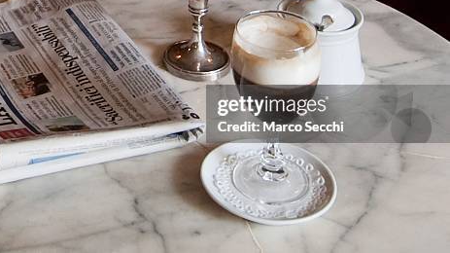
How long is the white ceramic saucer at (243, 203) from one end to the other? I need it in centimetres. 11.4 cm
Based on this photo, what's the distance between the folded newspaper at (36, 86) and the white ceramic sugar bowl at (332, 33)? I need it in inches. 10.8 in
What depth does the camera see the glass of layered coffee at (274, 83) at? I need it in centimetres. 99.6 cm
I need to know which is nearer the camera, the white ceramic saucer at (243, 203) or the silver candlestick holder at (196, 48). the white ceramic saucer
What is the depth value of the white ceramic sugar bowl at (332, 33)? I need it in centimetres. 110.2 cm
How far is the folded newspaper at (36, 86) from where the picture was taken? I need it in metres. 1.115 m
